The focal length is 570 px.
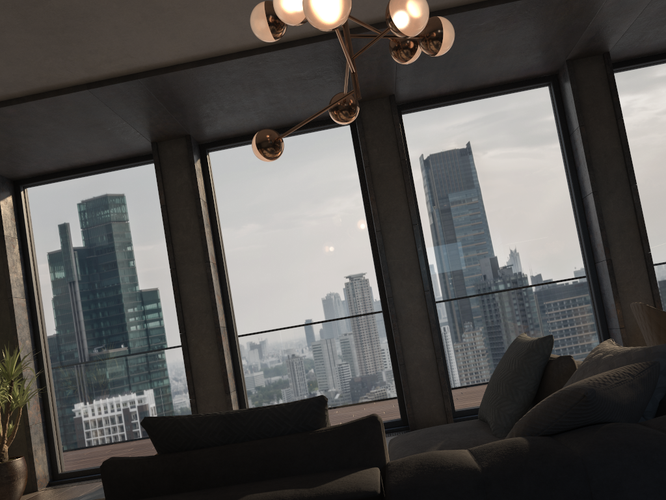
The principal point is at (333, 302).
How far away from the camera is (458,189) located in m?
5.40

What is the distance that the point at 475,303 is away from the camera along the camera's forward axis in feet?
17.5

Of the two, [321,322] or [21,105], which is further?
[321,322]

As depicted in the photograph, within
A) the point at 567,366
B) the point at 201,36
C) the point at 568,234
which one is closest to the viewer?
the point at 567,366

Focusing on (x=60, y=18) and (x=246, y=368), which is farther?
(x=246, y=368)

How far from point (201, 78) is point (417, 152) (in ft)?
7.01

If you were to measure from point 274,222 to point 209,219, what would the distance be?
622 mm

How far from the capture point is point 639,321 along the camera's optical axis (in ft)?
11.1

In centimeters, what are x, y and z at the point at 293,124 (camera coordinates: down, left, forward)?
(-170, 38, 550)

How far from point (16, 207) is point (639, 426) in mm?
5938

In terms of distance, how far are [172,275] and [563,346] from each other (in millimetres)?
3634

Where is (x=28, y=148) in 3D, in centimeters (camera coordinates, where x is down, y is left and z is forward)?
(-135, 266, 502)

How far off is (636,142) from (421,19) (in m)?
3.73

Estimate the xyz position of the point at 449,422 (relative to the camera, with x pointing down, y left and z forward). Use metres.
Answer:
(1.04, -1.02, 5.00)

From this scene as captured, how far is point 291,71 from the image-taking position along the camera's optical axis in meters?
4.44

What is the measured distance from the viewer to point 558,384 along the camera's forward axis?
7.78 feet

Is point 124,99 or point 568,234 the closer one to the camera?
point 124,99

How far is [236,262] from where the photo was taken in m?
5.53

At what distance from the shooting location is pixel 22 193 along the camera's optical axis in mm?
5727

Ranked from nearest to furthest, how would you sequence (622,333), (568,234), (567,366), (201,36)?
(567,366) < (201,36) < (622,333) < (568,234)

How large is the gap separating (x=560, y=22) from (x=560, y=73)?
3.04ft

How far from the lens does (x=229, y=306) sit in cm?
547

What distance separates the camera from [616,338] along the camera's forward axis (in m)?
5.02
